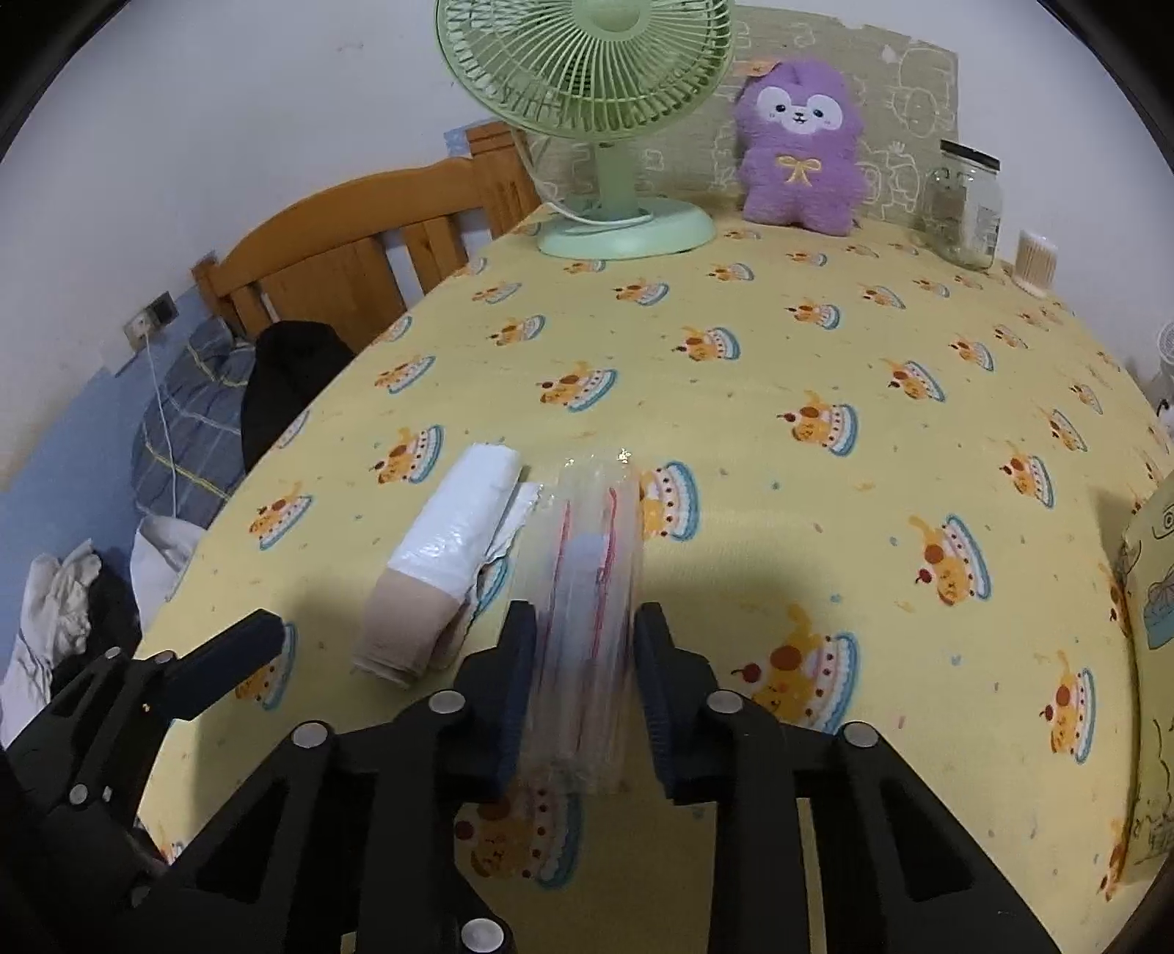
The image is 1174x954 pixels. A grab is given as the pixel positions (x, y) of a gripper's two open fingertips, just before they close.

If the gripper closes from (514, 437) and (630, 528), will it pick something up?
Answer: No

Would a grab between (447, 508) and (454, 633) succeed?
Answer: No

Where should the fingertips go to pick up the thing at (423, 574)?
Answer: [[341, 583], [572, 539]]

